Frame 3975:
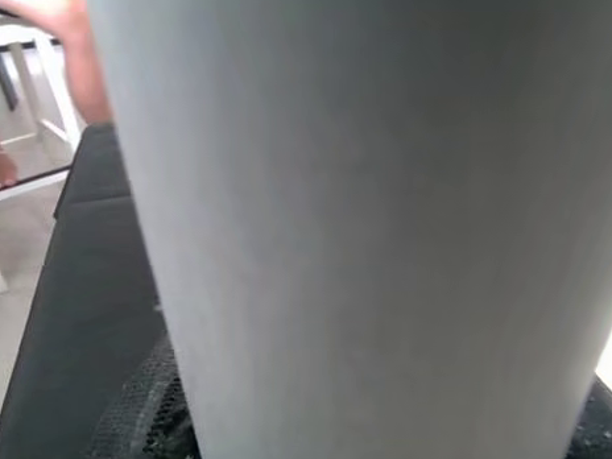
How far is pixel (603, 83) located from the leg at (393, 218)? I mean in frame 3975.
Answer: 0.020 m
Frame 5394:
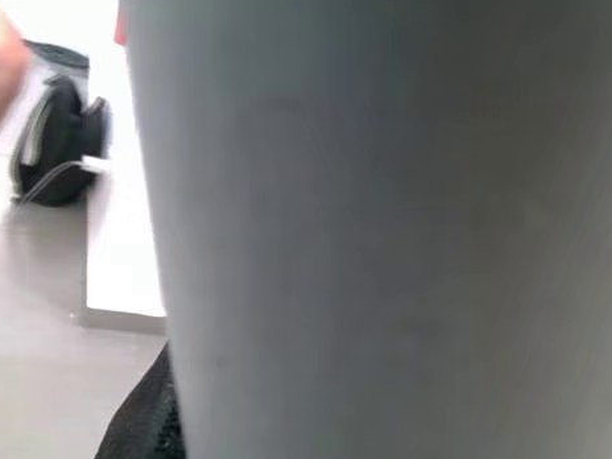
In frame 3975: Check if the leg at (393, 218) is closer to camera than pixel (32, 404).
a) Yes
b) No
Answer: a)
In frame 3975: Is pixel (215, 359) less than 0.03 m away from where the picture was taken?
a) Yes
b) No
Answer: b)
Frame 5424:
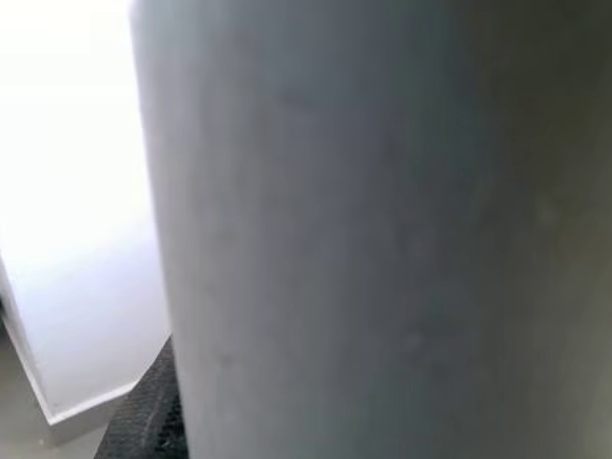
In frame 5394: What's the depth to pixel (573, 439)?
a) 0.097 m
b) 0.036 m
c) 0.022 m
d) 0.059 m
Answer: d)
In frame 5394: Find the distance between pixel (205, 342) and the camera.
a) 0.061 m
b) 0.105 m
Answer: a)
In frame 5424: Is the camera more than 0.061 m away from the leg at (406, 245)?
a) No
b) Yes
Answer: a)
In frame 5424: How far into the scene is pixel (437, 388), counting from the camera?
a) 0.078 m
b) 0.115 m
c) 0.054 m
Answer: c)
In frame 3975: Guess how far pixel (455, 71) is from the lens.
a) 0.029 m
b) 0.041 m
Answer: b)
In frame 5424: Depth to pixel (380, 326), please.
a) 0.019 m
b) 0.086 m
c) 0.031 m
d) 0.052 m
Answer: d)
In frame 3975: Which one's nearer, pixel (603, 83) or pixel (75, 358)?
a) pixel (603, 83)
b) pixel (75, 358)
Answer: a)
